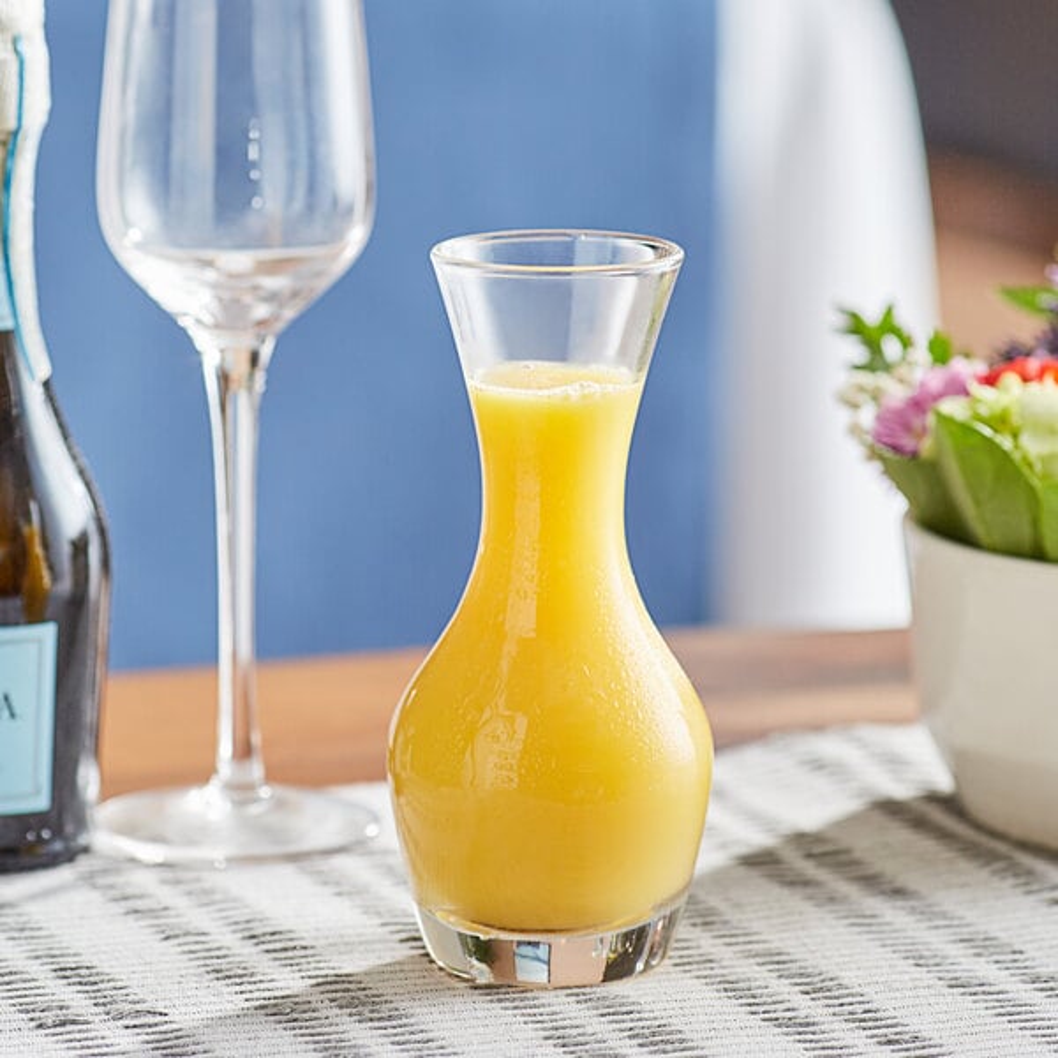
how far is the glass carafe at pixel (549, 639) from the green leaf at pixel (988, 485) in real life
5.2 inches
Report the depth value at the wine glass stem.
31.8 inches
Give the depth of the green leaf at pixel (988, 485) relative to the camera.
30.5 inches
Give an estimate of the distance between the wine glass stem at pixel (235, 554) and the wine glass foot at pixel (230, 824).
2.6 inches
